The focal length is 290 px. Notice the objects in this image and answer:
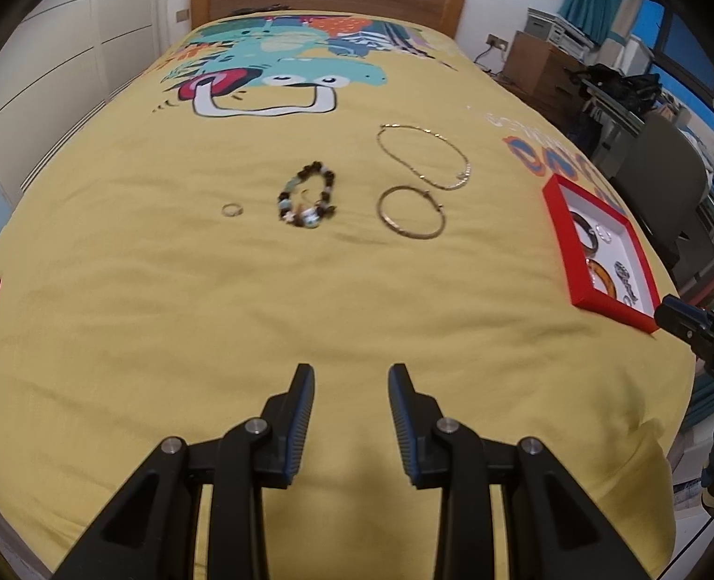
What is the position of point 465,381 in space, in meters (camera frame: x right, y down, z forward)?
(0.079, 0.066, 0.190)

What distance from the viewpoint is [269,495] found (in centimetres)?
13.9

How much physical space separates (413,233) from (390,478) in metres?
0.203

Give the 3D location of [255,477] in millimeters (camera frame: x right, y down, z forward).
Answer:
(-27, 49, 61)

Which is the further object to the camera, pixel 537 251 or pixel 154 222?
pixel 537 251

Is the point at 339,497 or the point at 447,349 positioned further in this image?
the point at 447,349

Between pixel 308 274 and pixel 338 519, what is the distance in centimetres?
17.9

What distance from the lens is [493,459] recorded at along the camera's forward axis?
6.6 cm

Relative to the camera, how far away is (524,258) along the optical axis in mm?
261

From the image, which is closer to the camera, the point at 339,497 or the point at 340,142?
the point at 339,497

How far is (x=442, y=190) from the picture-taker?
294 mm

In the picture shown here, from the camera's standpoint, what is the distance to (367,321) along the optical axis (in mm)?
209

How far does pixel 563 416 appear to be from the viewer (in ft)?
0.575

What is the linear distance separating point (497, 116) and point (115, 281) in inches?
28.20

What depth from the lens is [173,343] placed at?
0.583 ft

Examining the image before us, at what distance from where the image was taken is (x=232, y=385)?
0.172m

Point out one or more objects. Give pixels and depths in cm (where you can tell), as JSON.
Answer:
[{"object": "small ring", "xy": [230, 210]}, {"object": "beaded bracelet", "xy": [307, 200]}, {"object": "gold chain necklace", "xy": [426, 156]}, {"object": "red box", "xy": [574, 255], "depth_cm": 25.6}, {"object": "gold bangle", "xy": [412, 211]}]

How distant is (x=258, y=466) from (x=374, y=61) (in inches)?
34.49
